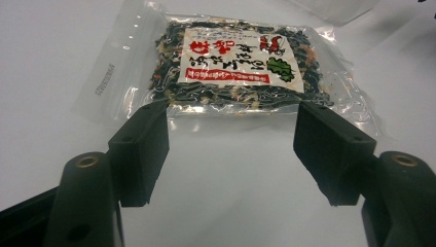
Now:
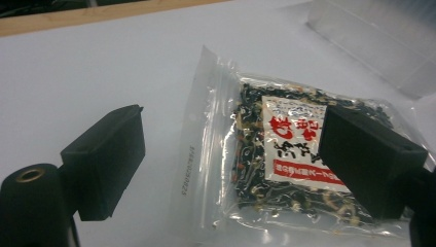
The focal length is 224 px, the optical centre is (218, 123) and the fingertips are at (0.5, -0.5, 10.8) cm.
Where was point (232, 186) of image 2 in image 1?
[148, 91]
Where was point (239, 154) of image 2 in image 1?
[157, 69]
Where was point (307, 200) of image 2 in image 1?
[215, 93]
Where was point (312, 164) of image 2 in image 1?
[223, 69]
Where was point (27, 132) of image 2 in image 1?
out of view
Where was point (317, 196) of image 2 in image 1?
[224, 90]
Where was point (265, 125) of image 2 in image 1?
[184, 46]
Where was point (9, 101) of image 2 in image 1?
out of view
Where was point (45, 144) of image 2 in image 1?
out of view
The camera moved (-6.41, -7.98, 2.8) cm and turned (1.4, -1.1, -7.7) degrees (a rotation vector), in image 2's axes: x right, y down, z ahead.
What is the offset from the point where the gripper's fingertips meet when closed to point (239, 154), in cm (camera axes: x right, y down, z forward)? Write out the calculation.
In image 1: (157, 69)
Lens distortion: small
With the camera's turn undone = (157, 69) rotated by (-1.4, 1.1, 7.7) degrees = (169, 68)
Disparity in y = 68 - 154 = -86 px
Pixels from centre = 68 - 123 = -55 px
Depth = (focal length × move down - pixels from centre × move ahead) / disparity = (224 × (-7.98) - (-55) × 2.8) / (-86) = (-1787.52 - (-154)) / (-86) = -1633.52 / (-86) = 19.0 cm
Right of the camera = (x - centre x) × depth / focal length = (239 - 218) × 19.0 / 224 = 1.8 cm
Down from the camera = (y - centre y) × depth / focal length = (154 - 123) × 19.0 / 224 = 2.6 cm
From the fingertips = (right, down, depth) - fingertips = (1.8, 2.6, 19.0) - (0.5, -0.5, 10.8) = (1.3, 3.1, 8.2) cm
Between the fingers? no
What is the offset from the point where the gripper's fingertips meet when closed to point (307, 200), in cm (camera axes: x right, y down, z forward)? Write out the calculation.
In image 1: (215, 93)
Lens distortion: small
With the camera's turn undone = (215, 93) rotated by (-1.4, 1.1, 7.7) degrees = (223, 99)
Disparity in y = 99 - 200 = -101 px
Pixels from centre = 99 - 123 = -24 px
Depth = (focal length × move down - pixels from centre × move ahead) / disparity = (224 × (-7.98) - (-24) × 2.8) / (-101) = (-1787.52 - (-67.2)) / (-101) = -1720.32 / (-101) = 17.0 cm
Right of the camera ≈ 6.9 cm
Down from the camera ≈ 5.8 cm
From the fingertips = (right, down, depth) - fingertips = (6.9, 5.8, 17.0) - (0.5, -0.5, 10.8) = (6.4, 6.3, 6.2) cm
Between the fingers? no
